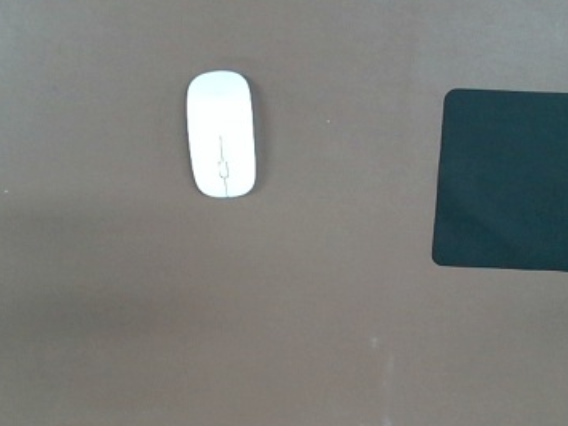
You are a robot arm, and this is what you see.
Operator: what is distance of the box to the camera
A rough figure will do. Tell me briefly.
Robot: I can't find the box in this picture.
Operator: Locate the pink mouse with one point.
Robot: I don't see any pink mouse in this image.
Operator: What is the distance between the camera and the mouse? A rough figure will do. Tell me briefly.
Robot: I'd estimate 556 millimetres.
